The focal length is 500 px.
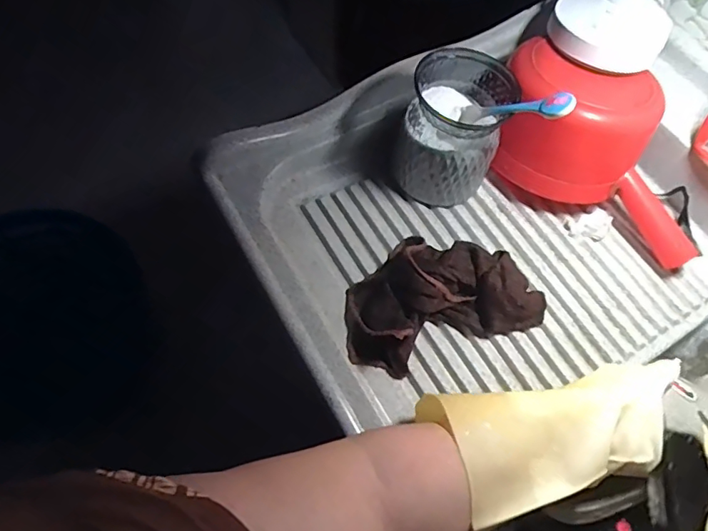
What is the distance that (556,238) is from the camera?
541 millimetres

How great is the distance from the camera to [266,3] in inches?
57.45

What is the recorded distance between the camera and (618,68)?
1.648 ft

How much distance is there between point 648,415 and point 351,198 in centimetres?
33.8

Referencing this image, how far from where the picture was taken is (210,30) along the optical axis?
4.355 feet

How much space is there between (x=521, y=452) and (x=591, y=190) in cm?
30.1

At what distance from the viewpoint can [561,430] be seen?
1.238 ft

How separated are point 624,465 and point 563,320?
14.4 centimetres

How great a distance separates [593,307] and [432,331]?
6.90 inches

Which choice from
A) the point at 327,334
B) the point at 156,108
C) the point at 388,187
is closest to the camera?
the point at 327,334

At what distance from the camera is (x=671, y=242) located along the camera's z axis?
1.701 ft

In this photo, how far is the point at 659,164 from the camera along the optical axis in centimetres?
57.0

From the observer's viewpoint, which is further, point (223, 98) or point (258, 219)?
point (223, 98)

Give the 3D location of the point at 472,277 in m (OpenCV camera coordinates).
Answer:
(0.113, 0.011, 0.474)

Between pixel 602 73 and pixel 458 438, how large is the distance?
0.394 meters

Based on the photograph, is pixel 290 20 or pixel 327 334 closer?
pixel 327 334

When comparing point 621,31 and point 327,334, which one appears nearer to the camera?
point 327,334

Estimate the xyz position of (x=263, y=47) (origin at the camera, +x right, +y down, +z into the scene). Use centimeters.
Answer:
(-28.6, -68.5, 156.8)

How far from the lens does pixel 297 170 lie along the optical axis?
524 mm

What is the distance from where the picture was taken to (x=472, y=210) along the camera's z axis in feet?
1.784

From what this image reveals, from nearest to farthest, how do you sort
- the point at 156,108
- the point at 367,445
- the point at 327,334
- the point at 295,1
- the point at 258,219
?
the point at 367,445, the point at 327,334, the point at 258,219, the point at 156,108, the point at 295,1

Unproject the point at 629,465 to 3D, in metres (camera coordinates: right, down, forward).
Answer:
(0.221, 0.161, 0.399)

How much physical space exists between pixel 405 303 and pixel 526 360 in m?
0.132
